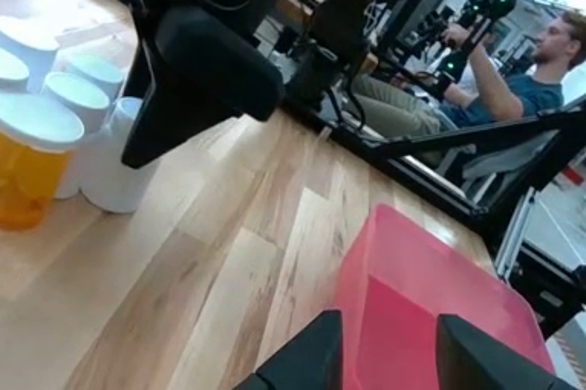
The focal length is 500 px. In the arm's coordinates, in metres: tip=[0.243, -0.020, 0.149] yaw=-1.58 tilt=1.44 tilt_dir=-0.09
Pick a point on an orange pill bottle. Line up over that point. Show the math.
Orange pill bottle: pixel (32, 135)
Spot straight below the gripper: below the picture
Offset right in the picture ≈ -0.145 m
Offset up in the picture ≈ 0.160 m
Picture right, in the arm's axes = (cos(yaw), sin(yaw)) = (cos(-1.58), sin(-1.58)) = (-0.009, -1.000)
Picture up, in the arm's axes = (-sin(yaw), cos(yaw)) = (1.000, -0.009)
Move = offset right × picture right + offset up × picture up = -0.145 × (-0.009, -1.000) + 0.160 × (1.000, -0.009) = (0.161, 0.144) m
Target = tip + move = (0.243, -0.020) + (0.161, 0.144) = (0.404, 0.124) m
Distance to move = √(0.161² + 0.144²) = 0.216 m
Already lined up (within 0.02 m)? 0.216 ≥ 0.02, so no
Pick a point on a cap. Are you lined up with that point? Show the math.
Cap: pixel (66, 87)
Spot straight below the gripper: below the picture
Offset right in the picture ≈ -0.160 m
Offset up in the picture ≈ 0.216 m
Picture right, in the arm's axes = (cos(yaw), sin(yaw)) = (cos(-1.58), sin(-1.58)) = (-0.009, -1.000)
Picture up, in the arm's axes = (-sin(yaw), cos(yaw)) = (1.000, -0.009)
Move = offset right × picture right + offset up × picture up = -0.160 × (-0.009, -1.000) + 0.216 × (1.000, -0.009) = (0.217, 0.158) m
Target = tip + move = (0.243, -0.020) + (0.217, 0.158) = (0.460, 0.138) m
Distance to move = √(0.217² + 0.158²) = 0.268 m
Lined up (within 0.02 m)? 0.268 ≥ 0.02, so no
